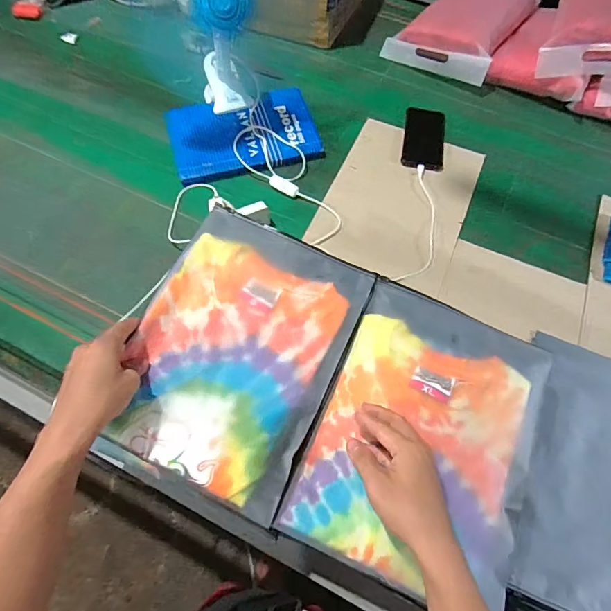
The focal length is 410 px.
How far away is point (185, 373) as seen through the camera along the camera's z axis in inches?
19.76

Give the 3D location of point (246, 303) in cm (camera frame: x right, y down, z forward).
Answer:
(-7.7, -0.3, 53.8)

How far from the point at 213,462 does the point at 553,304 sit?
1.932ft

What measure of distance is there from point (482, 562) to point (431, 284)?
402 mm

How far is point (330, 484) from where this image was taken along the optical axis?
45.7 cm

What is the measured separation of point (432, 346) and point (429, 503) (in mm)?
215

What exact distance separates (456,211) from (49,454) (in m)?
0.710

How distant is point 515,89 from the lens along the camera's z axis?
2.917 feet

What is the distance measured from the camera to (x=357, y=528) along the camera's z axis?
1.402ft

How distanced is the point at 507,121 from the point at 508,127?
0.015 m

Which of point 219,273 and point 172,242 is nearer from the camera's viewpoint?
point 219,273

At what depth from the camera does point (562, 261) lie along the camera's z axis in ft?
2.412

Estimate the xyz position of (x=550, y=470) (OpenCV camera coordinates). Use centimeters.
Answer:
(34.1, 23.0, 57.1)

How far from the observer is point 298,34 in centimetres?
99.8

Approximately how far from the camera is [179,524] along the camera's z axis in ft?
4.291

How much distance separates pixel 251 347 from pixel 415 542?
11.01 inches

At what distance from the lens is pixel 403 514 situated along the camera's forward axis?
35.8cm

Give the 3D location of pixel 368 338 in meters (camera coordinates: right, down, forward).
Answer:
(0.083, 0.044, 0.545)

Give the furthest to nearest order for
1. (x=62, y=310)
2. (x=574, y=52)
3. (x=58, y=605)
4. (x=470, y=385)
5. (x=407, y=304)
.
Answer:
1. (x=58, y=605)
2. (x=574, y=52)
3. (x=62, y=310)
4. (x=407, y=304)
5. (x=470, y=385)

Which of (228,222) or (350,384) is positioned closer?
(350,384)

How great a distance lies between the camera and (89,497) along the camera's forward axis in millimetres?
1381

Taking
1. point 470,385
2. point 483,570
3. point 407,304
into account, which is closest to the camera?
point 483,570

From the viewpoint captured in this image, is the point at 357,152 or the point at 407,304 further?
the point at 357,152
